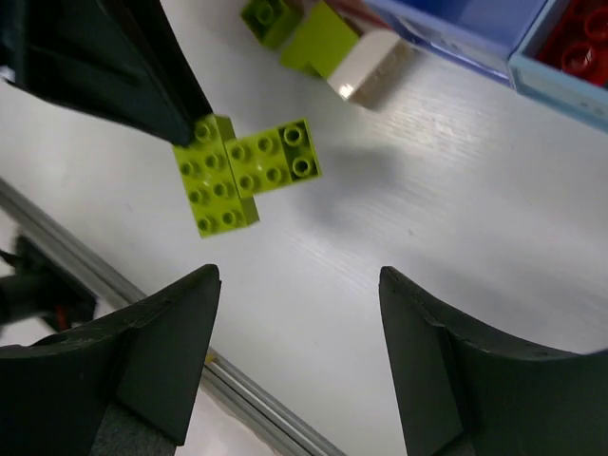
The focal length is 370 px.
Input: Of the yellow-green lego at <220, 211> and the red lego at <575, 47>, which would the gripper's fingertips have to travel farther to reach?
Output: The red lego
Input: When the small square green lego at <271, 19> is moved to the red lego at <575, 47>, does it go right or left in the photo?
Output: Right
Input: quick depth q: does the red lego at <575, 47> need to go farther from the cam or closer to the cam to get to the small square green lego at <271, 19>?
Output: Farther
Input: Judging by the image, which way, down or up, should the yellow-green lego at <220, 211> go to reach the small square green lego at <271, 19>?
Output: Up
